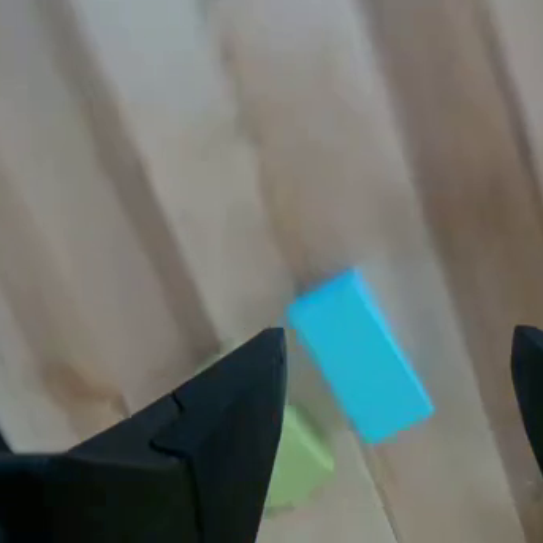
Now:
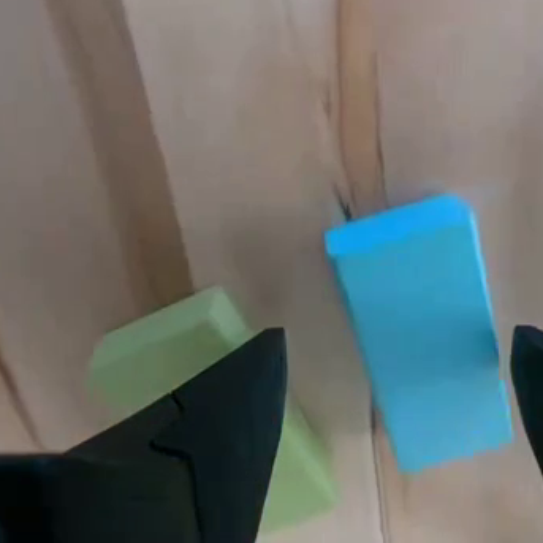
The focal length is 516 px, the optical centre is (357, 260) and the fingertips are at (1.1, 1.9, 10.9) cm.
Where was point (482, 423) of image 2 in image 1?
[411, 404]
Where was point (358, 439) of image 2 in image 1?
[344, 434]
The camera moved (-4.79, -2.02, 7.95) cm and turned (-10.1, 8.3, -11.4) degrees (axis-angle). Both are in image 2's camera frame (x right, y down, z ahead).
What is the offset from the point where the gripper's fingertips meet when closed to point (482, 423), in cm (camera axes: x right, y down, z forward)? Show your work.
In image 1: (411, 404)
Lens distortion: small
Without the rotation = (411, 404) rotated by (10.1, -8.3, 11.4) degrees = (316, 310)
Disparity in x = 316 − 482 = -166 px
Pixels from centre = 316 − 357 = -41 px
Depth = (focal length × move right − pixels from centre × move ahead) / disparity = (516 × (-4.79) − (-41) × 7.95) / (-166) = (-2471.64 − (-325.95)) / (-166) = -2145.69 / (-166) = 12.9 cm
Right of the camera = (x − centre x) × depth / focal length = (482 − 357) × 12.9 / 516 = 3.1 cm
Down from the camera = (y − centre y) × depth / focal length = (423 − 260) × 12.9 / 516 = 4.1 cm
From the fingertips = (right, down, depth) − fingertips = (3.1, 4.1, 12.9) − (1.1, 1.9, 10.9) = (2.0, 2.2, 2.0) cm
Would the fingertips close on that exact spot? no
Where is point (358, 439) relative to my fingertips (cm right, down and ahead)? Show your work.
In image 1: (344, 434)
Lens distortion: small
Without the rotation = (344, 434) rotated by (10.1, -8.3, 11.4) degrees = (246, 327)
Disparity in x = 246 − 358 = -112 px
Pixels from centre = 246 − 357 = -111 px
Depth = (focal length × move right − pixels from centre × move ahead) / disparity = (516 × (-4.79) − (-111) × 7.95) / (-112) = (-2471.64 − (-882.45)) / (-112) = -1589.19 / (-112) = 14.2 cm
Right of the camera = (x − centre x) × depth / focal length = (358 − 357) × 14.2 / 516 = 0.0 cm
Down from the camera = (y − centre y) × depth / focal length = (439 − 260) × 14.2 / 516 = 4.9 cm
From the fingertips = (right, down, depth) − fingertips = (0.0, 4.9, 14.2) − (1.1, 1.9, 10.9) = (-1.1, 3.0, 3.3) cm
Would the fingertips close on that exact spot? no
